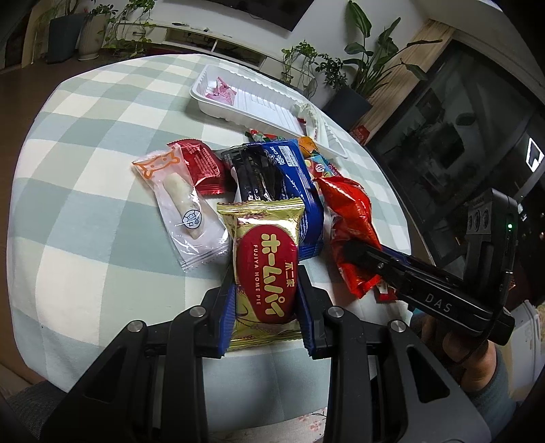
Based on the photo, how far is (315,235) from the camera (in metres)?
0.182

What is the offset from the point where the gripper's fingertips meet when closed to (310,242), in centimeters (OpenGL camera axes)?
(4.0, 1.3, -5.2)

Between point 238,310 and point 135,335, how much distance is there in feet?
0.170

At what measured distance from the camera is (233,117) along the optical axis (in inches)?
10.92

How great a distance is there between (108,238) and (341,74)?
2.839 m

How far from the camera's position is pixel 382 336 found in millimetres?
63

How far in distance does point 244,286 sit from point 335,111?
2654mm

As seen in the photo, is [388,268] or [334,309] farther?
[388,268]

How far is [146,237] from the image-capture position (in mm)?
138

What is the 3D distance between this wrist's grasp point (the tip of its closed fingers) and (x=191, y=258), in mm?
56

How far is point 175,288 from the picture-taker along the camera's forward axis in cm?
12.8

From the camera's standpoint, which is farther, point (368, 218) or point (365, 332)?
point (368, 218)

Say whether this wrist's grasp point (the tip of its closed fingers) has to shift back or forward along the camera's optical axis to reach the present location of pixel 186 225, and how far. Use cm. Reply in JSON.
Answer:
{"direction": "forward", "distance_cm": 2.5}

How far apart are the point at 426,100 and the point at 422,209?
5.606ft

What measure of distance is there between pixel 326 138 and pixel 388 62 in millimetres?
2672

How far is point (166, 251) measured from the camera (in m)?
0.140

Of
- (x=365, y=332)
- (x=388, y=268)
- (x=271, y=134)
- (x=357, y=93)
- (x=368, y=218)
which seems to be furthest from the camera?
(x=357, y=93)

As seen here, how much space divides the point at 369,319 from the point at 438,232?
288.4 cm

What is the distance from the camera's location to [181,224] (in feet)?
0.508

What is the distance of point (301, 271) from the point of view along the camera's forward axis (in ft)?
0.362

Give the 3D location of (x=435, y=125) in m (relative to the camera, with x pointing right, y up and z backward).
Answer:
(2.515, 1.367, -2.116)

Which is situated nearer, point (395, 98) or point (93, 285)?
point (93, 285)

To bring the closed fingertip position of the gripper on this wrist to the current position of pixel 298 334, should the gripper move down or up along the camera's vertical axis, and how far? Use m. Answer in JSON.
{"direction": "down", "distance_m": 0.031}

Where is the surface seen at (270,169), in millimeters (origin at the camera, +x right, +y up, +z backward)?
(5, 44, -188)

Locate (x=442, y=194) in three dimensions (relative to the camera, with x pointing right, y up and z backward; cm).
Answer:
(242.7, 32.1, -210.1)

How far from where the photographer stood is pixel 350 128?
244.3 cm

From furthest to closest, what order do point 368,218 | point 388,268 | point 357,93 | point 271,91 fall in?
1. point 357,93
2. point 271,91
3. point 368,218
4. point 388,268
